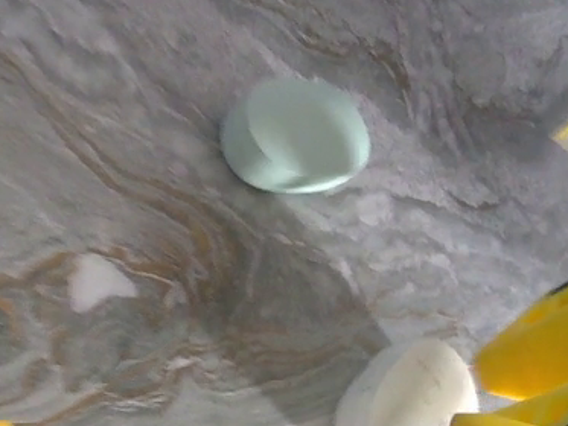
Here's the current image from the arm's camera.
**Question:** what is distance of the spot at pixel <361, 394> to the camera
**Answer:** Somewhere near 8.4 in.

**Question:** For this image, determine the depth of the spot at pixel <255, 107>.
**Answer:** Approximately 8.5 in.

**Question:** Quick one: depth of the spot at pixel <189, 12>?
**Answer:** The spot at pixel <189, 12> sits about 9.7 in away.

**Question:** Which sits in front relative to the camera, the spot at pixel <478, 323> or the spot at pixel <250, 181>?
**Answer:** The closer one is the spot at pixel <250, 181>.

